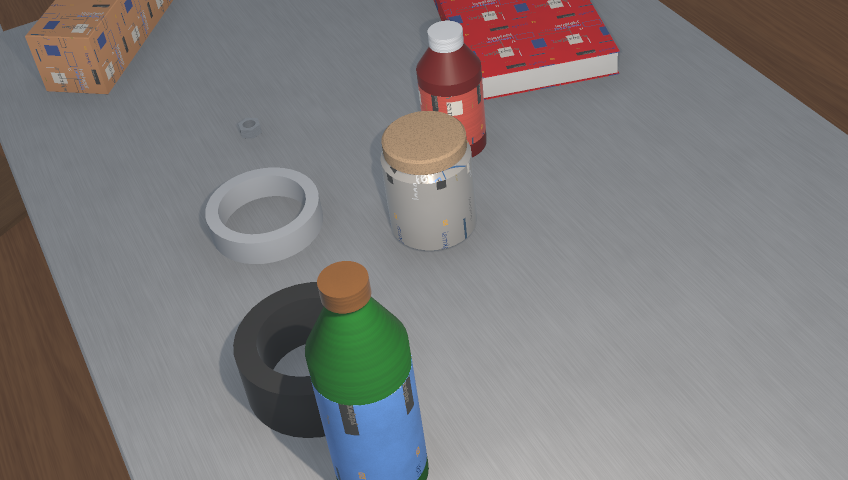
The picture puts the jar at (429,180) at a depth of 0.87 metres.
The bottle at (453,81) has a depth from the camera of 0.95 metres.
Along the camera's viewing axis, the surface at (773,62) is 2.33 metres out.
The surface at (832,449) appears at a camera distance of 0.75 metres.
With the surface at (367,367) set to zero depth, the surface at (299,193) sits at 0.32 metres.
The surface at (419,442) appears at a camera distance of 0.73 metres.
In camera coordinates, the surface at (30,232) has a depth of 2.16 metres.
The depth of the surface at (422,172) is 0.86 metres.
